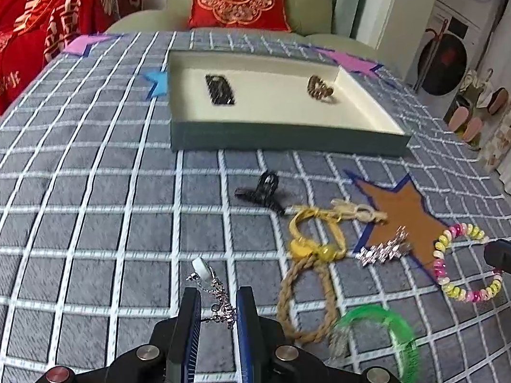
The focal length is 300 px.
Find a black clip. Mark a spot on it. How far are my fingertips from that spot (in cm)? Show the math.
Where the fingertips would meet: pixel (218, 297), depth ≈ 13.1 cm
Black clip: pixel (262, 196), depth ≈ 23.8 cm
Forward = object depth − fingertip depth = 23.8 − 13.1 = 10.7 cm
Right of the fingertips ≈ 3.5 cm
Down from the fingertips ≈ -5.4 cm
Total distance = √(forward² + right² + down²) = √(10.7² + 3.5² + (-5.4)²) = 12.5 cm
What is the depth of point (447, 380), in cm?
15.3
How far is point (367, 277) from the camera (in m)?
0.209
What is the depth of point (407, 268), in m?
0.217
